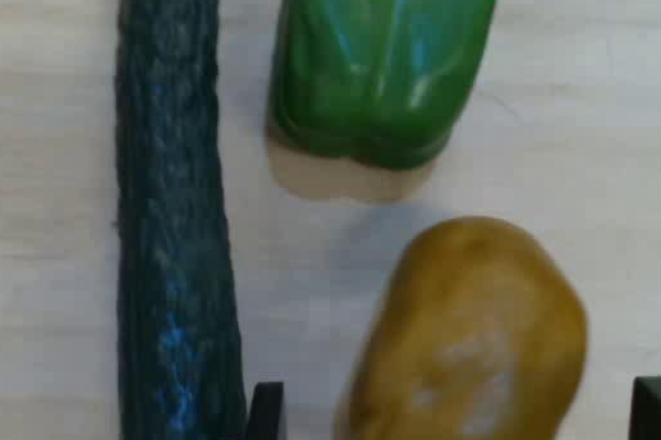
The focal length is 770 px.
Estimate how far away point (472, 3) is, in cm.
23.4
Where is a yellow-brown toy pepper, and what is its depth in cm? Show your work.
Location: (469, 367)
Edge pixels: (369, 335), (566, 412)
Size in the image = sqrt((566 - 369)**2 + (412 - 335)**2) = 212 px
True size ~ 5.7 cm
Depth = focal length * true size / size in the image = 770 * 5.7 / 212 = 20.7 cm
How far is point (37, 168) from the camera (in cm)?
28.3
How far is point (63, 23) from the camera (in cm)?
29.6
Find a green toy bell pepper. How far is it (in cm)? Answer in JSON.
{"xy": [382, 59], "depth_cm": 22.9}
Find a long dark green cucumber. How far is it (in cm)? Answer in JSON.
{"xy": [173, 219], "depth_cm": 23.9}
